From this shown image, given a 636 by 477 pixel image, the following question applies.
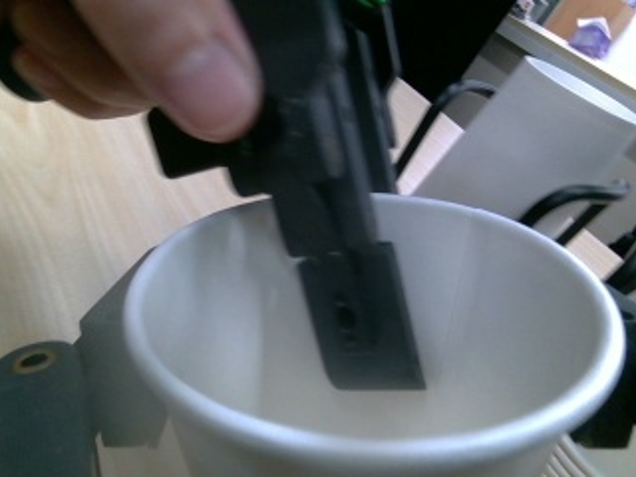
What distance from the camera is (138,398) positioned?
71mm

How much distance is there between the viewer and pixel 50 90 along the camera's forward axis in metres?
0.116

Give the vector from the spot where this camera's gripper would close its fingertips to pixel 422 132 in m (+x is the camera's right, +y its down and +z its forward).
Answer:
(0.043, -0.057, 0.094)

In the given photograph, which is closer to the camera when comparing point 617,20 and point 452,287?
point 452,287

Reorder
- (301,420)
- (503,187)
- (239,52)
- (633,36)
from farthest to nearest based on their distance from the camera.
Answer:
(633,36) > (503,187) > (301,420) > (239,52)

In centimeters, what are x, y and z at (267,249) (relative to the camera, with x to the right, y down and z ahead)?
(-1.1, 0.2, 9.4)

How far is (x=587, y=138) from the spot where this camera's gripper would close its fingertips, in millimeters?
116

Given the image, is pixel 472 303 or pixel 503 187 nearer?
pixel 472 303

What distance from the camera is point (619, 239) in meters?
1.030

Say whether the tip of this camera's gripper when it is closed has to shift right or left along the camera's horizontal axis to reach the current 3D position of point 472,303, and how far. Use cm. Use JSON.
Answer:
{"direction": "right", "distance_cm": 2.6}

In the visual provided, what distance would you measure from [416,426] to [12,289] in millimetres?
170

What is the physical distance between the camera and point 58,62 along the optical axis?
0.348 ft

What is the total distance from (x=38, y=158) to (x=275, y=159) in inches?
8.65

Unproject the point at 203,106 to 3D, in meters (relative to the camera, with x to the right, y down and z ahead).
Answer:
(-0.018, -0.021, 0.069)

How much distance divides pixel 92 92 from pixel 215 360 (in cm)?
7.6

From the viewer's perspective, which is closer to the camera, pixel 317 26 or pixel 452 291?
pixel 317 26

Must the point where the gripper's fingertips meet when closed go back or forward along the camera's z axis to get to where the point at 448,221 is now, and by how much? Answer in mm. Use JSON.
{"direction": "back", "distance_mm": 21}

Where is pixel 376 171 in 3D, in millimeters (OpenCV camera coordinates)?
(16, -19, 122)

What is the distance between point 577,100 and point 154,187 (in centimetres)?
22.1

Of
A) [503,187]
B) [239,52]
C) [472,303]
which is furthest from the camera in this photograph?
[503,187]

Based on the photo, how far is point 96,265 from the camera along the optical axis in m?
0.203

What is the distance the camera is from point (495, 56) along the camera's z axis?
1608 millimetres

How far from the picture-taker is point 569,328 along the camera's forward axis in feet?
0.238

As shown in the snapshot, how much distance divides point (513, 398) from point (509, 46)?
177.8 centimetres

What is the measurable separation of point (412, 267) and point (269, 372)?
0.141 feet

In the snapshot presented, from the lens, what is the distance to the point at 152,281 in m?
0.070

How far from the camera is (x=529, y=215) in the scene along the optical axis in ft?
0.539
